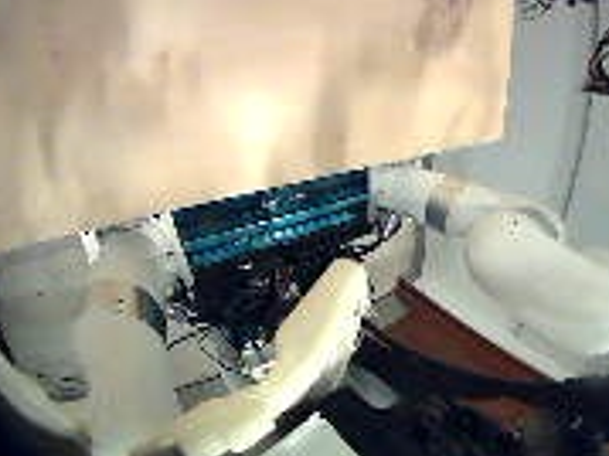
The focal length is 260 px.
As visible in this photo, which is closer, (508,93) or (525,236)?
(525,236)

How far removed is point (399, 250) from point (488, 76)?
4.339 feet

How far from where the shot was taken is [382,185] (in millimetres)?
440

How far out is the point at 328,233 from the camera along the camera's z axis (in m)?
0.49

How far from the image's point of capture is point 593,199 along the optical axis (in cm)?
57.9

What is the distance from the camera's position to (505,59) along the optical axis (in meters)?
0.40

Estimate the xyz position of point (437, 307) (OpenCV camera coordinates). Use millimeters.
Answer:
(769, 531, 1458)

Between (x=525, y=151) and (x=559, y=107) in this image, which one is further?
(x=525, y=151)

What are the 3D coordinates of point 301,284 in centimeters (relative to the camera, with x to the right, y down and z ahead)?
(-0.9, 10.5, 50.5)

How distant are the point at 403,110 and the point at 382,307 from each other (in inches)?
62.37

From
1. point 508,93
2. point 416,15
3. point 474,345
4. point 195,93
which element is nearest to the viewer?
point 195,93

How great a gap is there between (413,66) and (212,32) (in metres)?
0.30

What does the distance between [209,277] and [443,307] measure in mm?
1474

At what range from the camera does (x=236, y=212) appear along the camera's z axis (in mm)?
398

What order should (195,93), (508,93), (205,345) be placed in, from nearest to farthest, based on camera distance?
(195,93) < (205,345) < (508,93)

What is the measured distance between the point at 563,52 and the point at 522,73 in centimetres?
20.4

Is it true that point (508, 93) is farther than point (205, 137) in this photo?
Yes

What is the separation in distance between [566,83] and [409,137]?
88.0cm

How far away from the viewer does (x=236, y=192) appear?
0.33 m

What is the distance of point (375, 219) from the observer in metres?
0.49

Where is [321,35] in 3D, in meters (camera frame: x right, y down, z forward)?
(0.006, -0.233, 0.267)

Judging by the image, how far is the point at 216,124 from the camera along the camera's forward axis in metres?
0.28

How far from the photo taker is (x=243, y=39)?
244 mm
